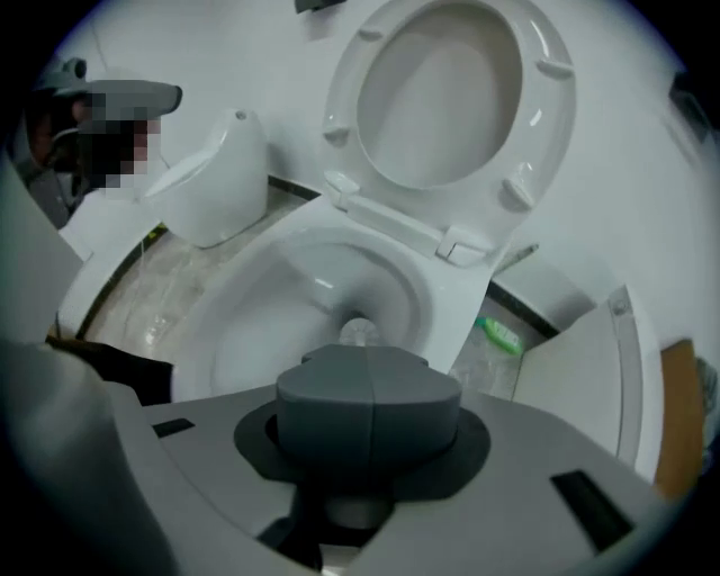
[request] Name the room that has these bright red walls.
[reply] The walls are white, not red, and the room is a bathroom.
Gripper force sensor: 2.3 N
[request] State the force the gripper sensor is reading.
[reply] 2.3 N
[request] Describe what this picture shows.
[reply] A wide-angle view over a grey gripper shows a white toilet with its seat up, white walls, a green bottle on the floor and a person at the left.
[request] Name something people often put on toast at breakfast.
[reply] Jam
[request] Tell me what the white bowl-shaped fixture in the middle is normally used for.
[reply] Going to the toilet
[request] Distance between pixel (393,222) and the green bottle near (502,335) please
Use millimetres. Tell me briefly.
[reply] Roughly 658 millimetres.
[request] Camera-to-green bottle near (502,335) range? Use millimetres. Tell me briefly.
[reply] Maybe 553 millimetres.
